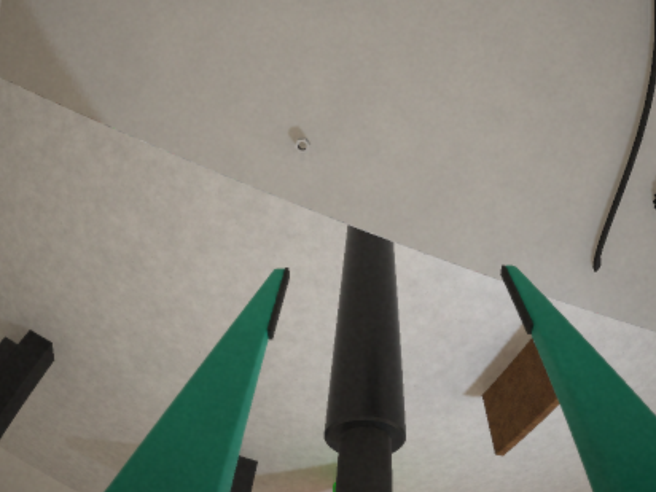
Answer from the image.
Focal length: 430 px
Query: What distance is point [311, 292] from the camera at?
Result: 1561 millimetres.
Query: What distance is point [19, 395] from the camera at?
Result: 1698 millimetres.
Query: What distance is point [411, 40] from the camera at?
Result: 251 millimetres.
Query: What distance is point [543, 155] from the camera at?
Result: 282 millimetres.
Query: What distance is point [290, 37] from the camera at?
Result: 258 millimetres.
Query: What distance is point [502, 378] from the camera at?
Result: 1699 millimetres.
